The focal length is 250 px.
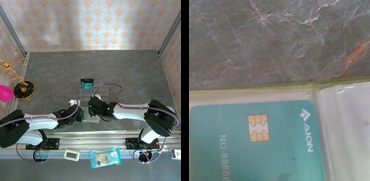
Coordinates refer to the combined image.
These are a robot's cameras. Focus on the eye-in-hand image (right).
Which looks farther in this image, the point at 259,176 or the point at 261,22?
the point at 261,22

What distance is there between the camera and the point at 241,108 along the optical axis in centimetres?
10.4

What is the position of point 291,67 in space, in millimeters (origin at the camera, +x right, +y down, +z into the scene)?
(5, -11, 125)

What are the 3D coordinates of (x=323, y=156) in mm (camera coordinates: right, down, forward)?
(18, 28, 109)

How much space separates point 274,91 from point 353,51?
56 mm

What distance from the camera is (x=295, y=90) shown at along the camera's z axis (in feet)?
0.389

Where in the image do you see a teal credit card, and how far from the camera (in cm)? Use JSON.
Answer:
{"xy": [256, 155], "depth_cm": 9.9}

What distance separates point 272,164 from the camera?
100mm

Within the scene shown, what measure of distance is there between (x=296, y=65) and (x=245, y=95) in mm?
33

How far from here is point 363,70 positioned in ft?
0.474

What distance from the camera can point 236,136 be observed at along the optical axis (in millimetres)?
99

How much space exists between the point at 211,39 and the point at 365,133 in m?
0.082

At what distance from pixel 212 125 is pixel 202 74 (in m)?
0.023

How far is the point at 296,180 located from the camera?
0.102 metres

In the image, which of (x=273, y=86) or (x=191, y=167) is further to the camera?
(x=273, y=86)

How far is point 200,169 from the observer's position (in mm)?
92

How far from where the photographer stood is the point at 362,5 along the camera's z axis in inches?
6.15
